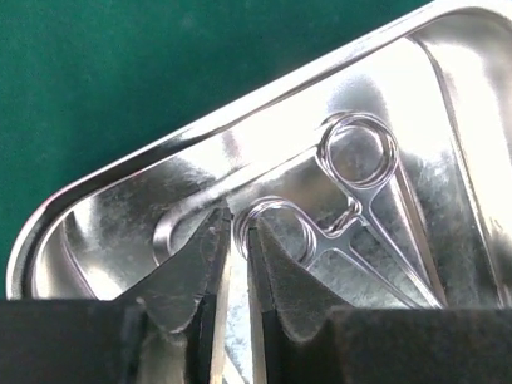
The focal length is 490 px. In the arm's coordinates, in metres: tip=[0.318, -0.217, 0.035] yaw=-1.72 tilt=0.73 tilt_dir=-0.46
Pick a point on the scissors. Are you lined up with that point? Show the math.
Scissors: pixel (362, 191)
Going straight down, the gripper lands at: (224, 209)
Error right in the image ≈ 0.051 m
Error up in the image ≈ 0.005 m
Image right, in the arm's axes = (cos(yaw), sin(yaw)) = (cos(-1.72), sin(-1.72)) = (-0.149, -0.989)
Image up, in the arm's axes = (-sin(yaw), cos(yaw)) = (0.989, -0.149)
Move = error right × image right + error up × image up = 0.051 × (-0.149, -0.989) + 0.005 × (0.989, -0.149) = (-0.003, -0.051) m
Goal = tip + move = (0.318, -0.217) + (-0.003, -0.051) = (0.315, -0.268) m
Distance to move = √((-0.003)² + (-0.051)²) = 0.051 m
Lined up (within 0.02 m)? 0.051 ≥ 0.02, so no
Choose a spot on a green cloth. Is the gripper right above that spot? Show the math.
Green cloth: pixel (40, 15)
Going straight down, the gripper lands at: (224, 209)
Error right in the image ≈ -0.055 m
Error up in the image ≈ 0.062 m
Image right, in the arm's axes = (cos(yaw), sin(yaw)) = (cos(-1.72), sin(-1.72)) = (-0.149, -0.989)
Image up, in the arm's axes = (-sin(yaw), cos(yaw)) = (0.989, -0.149)
Move = error right × image right + error up × image up = -0.055 × (-0.149, -0.989) + 0.062 × (0.989, -0.149) = (0.070, 0.045) m
Goal = tip + move = (0.318, -0.217) + (0.070, 0.045) = (0.388, -0.172) m
Distance to move = √(0.070² + 0.045²) = 0.083 m
Lined up (within 0.02 m)? 0.083 ≥ 0.02, so no
